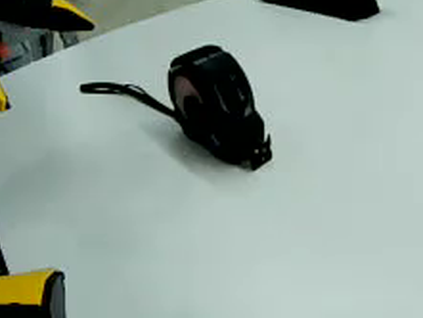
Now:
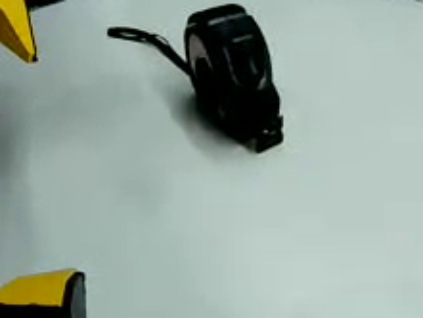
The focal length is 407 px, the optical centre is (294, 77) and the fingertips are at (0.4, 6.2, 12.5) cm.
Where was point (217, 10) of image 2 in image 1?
[197, 52]
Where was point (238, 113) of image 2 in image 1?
[228, 140]
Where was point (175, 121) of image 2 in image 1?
[169, 156]
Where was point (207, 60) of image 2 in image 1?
[197, 96]
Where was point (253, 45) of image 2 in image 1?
[237, 77]
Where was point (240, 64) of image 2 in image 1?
[229, 94]
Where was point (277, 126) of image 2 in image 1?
[266, 145]
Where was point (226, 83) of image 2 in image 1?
[217, 113]
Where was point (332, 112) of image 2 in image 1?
[307, 128]
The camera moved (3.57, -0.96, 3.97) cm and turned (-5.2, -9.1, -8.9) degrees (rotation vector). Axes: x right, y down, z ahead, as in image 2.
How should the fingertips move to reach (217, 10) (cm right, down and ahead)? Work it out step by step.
In image 1: (197, 52)
Lens distortion: small
Corrected for the turn = (197, 52) rotated by (5.2, 9.1, 8.9) degrees = (270, 6)
Disparity in x = 270 - 217 = 53 px
Pixels from centre = 270 - 294 = -24 px
Depth = (focal length * move right - pixels from centre * move ahead) / disparity = (407 * 3.57 - (-24) * 3.97) / 53 = (1452.99 - (-95.28)) / 53 = 1548.27 / 53 = 29.2 cm
Right of the camera ~ -5.7 cm
Down from the camera ~ -4.9 cm
From the fingertips = (right, down, depth) - fingertips = (-5.7, -4.9, 29.2) - (0.4, 6.2, 12.5) = (-6.1, -11.1, 16.7) cm
Between the fingers? no
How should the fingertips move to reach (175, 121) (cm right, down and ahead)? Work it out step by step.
In image 1: (169, 156)
Lens distortion: small
Corrected for the turn = (169, 156) rotated by (5.2, 9.1, 8.9) degrees = (230, 102)
Disparity in x = 230 - 175 = 55 px
Pixels from centre = 230 - 294 = -64 px
Depth = (focal length * move right - pixels from centre * move ahead) / disparity = (407 * 3.57 - (-64) * 3.97) / 55 = (1452.99 - (-254.08)) / 55 = 1707.07 / 55 = 31.0 cm
Right of the camera ~ -9.4 cm
Down from the camera ~ 3.5 cm
From the fingertips = (right, down, depth) - fingertips = (-9.4, 3.5, 31.0) - (0.4, 6.2, 12.5) = (-9.8, -2.7, 18.5) cm
Between the fingers? no
